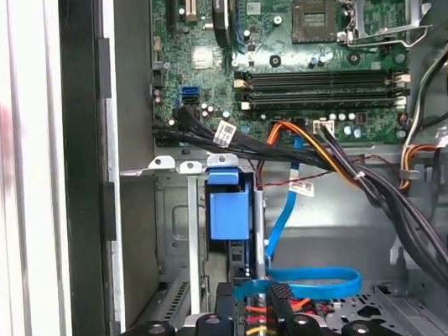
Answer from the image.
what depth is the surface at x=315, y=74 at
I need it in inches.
~12.3 inches

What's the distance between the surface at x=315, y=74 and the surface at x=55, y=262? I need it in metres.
~0.333 metres

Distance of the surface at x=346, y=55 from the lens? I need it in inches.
~12.5 inches

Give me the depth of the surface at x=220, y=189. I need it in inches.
~7.4 inches

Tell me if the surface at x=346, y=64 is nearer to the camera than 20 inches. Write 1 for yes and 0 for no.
1

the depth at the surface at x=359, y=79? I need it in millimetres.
~308 millimetres

